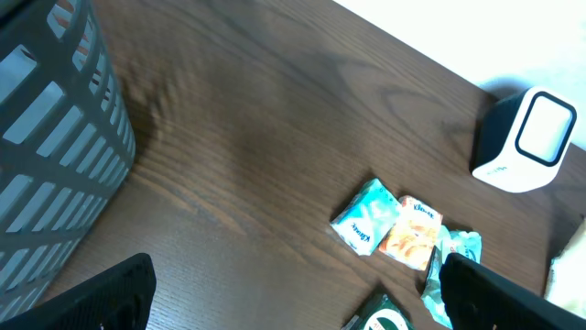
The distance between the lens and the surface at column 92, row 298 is 71 mm.
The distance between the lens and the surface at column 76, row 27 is 131 mm.
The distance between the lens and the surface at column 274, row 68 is 382 mm.
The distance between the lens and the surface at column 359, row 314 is 334 mm.
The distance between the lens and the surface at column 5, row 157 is 121 mm.
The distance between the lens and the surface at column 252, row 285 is 315 mm.
